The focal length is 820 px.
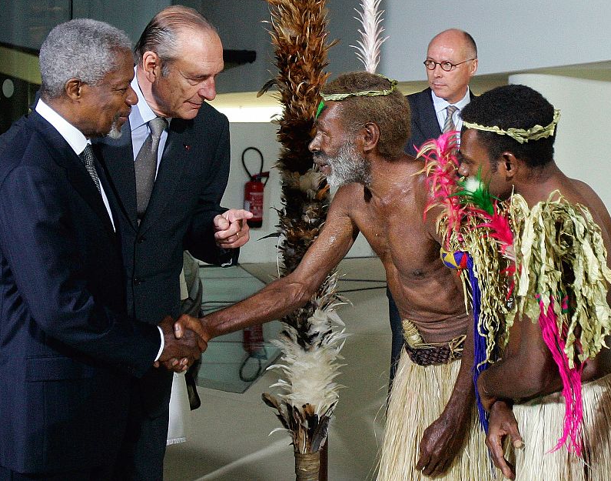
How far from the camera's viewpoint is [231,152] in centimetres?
1027

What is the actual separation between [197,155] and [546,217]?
118 cm

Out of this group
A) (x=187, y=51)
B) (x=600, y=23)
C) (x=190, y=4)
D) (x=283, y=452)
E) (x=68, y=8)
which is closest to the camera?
(x=187, y=51)

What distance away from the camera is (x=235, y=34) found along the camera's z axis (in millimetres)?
9287

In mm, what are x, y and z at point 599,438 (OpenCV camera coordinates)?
(626, 421, 1749)

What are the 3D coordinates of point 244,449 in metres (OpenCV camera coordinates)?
(-0.29, 0.98, 3.84)

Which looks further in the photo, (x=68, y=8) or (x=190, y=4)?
(x=190, y=4)

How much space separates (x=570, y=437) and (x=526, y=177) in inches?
21.4

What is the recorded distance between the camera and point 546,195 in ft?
5.49

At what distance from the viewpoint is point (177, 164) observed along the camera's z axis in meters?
2.35

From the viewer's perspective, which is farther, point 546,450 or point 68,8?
point 68,8

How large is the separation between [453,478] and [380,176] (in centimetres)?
82

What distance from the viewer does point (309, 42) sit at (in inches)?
109

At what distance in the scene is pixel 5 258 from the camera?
5.79 ft

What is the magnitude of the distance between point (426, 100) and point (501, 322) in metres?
1.92

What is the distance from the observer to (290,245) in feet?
9.54

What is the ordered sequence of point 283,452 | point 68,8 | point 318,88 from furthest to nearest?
1. point 68,8
2. point 283,452
3. point 318,88

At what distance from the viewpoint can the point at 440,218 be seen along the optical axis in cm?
184

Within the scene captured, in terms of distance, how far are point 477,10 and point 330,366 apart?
12.1 ft

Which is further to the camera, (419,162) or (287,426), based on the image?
(287,426)

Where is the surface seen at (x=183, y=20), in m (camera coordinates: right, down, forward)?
(-0.34, -0.61, 2.29)

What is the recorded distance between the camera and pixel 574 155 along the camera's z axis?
18.8ft

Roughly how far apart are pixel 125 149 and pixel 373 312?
5071mm
